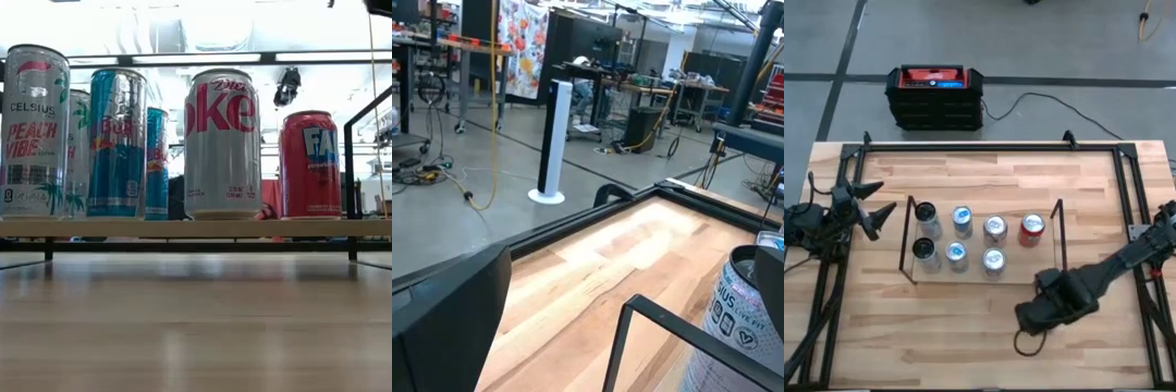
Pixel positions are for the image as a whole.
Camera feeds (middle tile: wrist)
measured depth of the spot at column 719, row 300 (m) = 0.2
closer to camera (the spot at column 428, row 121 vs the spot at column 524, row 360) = spot at column 524, row 360
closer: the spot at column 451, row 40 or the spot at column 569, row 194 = spot at column 569, row 194
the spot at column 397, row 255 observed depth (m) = 1.7
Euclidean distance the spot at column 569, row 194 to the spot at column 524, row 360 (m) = 2.4
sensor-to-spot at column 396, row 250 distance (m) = 1.8
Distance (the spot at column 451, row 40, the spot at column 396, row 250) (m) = 2.5
